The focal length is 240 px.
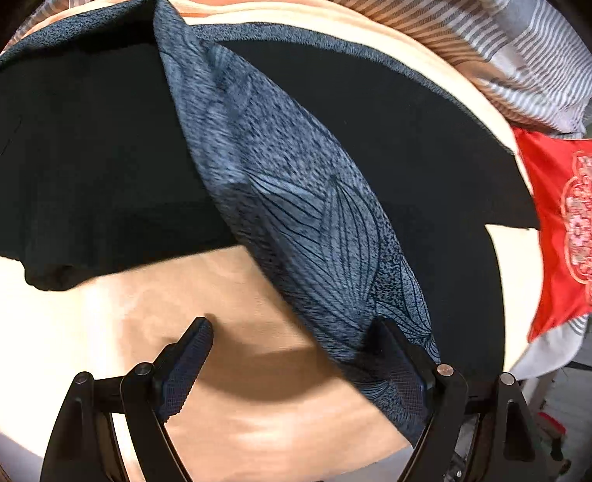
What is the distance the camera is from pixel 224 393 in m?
0.116

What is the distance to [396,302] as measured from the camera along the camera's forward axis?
0.134m

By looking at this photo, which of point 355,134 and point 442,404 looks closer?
point 442,404

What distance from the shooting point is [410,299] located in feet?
0.443

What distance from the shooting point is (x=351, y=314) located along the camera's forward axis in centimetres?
12.7

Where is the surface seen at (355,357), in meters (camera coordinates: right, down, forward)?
(0.036, 0.069, 0.128)

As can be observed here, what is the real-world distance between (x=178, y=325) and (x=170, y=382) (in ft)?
0.188

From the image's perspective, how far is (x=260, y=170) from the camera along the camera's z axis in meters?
0.125

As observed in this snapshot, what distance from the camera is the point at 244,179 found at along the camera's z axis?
123mm

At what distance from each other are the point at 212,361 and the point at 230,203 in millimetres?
90

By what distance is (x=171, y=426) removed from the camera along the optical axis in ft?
0.347

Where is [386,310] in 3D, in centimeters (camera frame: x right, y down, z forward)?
(5.5, 4.1, 13.2)

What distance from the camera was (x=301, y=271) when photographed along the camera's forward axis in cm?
12.5

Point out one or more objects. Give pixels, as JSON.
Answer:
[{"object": "red embroidered cushion", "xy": [563, 222]}, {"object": "peach blanket", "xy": [234, 300]}]

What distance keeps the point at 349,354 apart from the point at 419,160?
146 mm

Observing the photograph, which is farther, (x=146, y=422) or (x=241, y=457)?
(x=241, y=457)

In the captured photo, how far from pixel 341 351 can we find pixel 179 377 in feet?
0.305

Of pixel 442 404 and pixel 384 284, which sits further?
pixel 384 284
